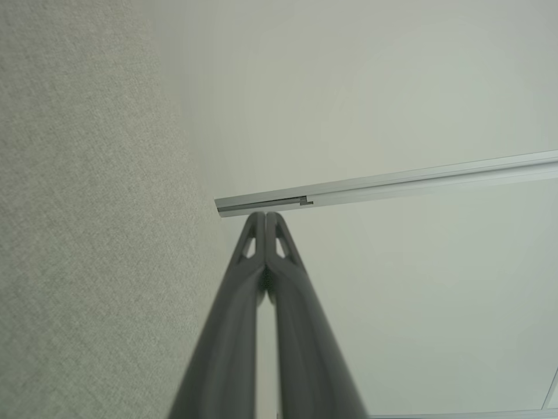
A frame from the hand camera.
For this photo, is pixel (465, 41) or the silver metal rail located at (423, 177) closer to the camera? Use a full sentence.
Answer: Depth-wise, of pixel (465, 41) and the silver metal rail located at (423, 177), the nearer is pixel (465, 41).
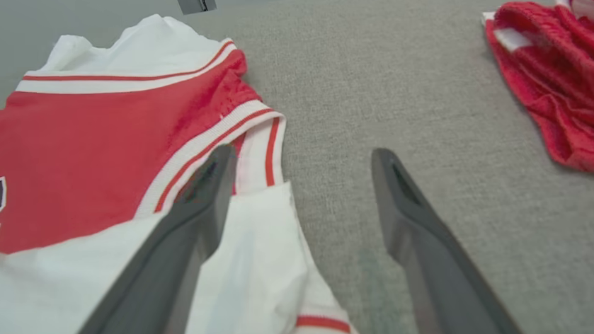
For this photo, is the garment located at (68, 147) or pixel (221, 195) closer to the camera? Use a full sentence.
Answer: Depth-wise, of the garment located at (68, 147) and pixel (221, 195), the nearer is pixel (221, 195).
